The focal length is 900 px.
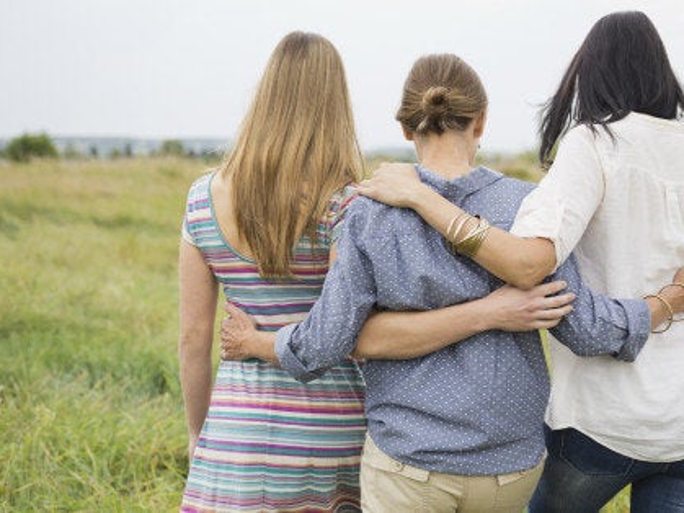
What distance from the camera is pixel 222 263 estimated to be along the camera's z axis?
2.03m

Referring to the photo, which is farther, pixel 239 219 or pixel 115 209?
pixel 115 209

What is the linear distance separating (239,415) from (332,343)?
1.32 feet

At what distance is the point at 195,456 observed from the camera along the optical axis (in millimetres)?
2101

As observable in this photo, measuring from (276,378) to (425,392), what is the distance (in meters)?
0.44

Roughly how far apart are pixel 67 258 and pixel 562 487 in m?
7.54

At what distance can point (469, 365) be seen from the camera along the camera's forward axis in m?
1.73

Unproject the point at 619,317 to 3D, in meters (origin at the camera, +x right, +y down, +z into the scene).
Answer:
(0.54, 0.12, 1.73)

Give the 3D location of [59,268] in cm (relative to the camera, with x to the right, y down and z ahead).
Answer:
(-255, 11, 830)

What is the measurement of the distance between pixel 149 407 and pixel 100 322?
75.8 inches

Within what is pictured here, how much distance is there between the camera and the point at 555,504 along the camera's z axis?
1.96 meters

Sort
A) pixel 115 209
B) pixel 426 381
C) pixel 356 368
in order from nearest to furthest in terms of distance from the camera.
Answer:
pixel 426 381 → pixel 356 368 → pixel 115 209

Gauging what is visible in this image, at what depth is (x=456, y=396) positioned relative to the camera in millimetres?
1708

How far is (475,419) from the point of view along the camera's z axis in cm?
170

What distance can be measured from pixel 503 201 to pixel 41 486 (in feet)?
7.95

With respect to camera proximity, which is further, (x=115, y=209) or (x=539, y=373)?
(x=115, y=209)

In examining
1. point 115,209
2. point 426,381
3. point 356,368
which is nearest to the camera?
point 426,381

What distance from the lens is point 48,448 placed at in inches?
151

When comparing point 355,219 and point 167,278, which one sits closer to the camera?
point 355,219

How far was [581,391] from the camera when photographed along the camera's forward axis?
1839mm

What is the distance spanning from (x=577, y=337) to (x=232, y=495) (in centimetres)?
85

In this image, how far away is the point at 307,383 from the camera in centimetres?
203

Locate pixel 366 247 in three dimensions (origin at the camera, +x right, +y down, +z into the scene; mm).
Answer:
(47, -17, 1717)
